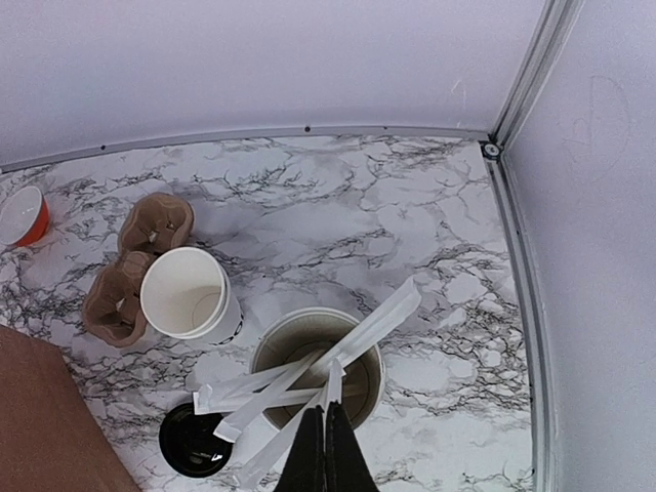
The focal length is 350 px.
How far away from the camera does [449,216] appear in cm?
47.9

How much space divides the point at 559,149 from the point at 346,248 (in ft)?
1.105

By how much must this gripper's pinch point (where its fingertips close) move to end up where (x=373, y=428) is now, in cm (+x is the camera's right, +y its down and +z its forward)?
(6.0, 15.9, 26.8)

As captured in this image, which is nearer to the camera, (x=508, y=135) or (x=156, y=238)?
(x=156, y=238)

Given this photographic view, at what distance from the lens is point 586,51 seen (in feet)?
1.012

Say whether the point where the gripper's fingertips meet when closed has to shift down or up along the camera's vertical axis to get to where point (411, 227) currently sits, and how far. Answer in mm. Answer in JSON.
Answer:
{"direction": "up", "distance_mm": 74}

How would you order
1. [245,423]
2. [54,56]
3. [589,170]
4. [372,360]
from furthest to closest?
[54,56], [589,170], [372,360], [245,423]

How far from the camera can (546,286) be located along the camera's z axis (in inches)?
17.70

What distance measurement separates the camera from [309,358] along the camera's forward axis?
11.99 inches

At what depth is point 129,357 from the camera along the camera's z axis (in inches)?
16.03

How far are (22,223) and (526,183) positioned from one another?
88.9 cm

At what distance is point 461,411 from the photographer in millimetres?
363

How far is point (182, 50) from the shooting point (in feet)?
1.432

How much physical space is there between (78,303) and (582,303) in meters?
0.704

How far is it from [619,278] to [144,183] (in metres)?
0.682

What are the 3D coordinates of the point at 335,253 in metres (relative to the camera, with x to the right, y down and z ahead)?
(0.021, 0.014, 0.462)

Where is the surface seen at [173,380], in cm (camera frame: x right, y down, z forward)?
(-18.2, 17.2, 39.4)

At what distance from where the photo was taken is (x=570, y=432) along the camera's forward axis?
1.113ft

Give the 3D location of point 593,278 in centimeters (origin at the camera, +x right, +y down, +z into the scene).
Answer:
(33.4, 4.3, 34.0)

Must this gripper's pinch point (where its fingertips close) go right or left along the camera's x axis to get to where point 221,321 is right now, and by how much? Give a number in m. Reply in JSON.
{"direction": "left", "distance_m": 0.095}

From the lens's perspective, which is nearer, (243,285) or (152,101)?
(243,285)

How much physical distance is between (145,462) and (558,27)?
77.8cm

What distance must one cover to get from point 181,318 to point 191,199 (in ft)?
0.698

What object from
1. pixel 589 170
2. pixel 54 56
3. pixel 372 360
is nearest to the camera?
pixel 372 360

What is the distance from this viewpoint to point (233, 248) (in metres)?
0.472

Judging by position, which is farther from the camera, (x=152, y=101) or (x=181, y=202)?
(x=152, y=101)

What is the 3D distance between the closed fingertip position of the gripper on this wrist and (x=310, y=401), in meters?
0.203
